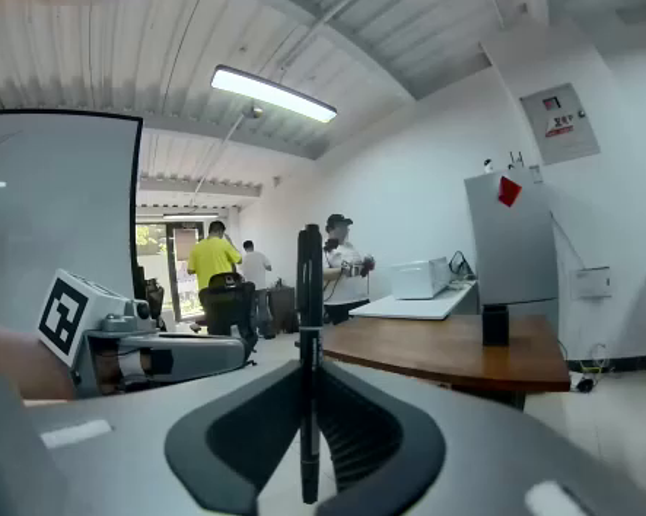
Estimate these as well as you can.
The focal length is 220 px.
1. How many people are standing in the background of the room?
There are three people in the background.
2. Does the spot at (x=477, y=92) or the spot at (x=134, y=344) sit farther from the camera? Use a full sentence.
Between the spot at (x=477, y=92) and the spot at (x=134, y=344), the greater distance from the camera belongs to the spot at (x=477, y=92).
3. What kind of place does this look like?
An indoor workshop or office-like room
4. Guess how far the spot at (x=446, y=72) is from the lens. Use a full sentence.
Relative to the camera, the spot at (x=446, y=72) sits at a depth of 5.7 feet.
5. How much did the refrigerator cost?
Can't tell from the photo.
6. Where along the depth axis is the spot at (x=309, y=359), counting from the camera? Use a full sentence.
The photo places the spot at (x=309, y=359) at a depth of 0.3 feet.
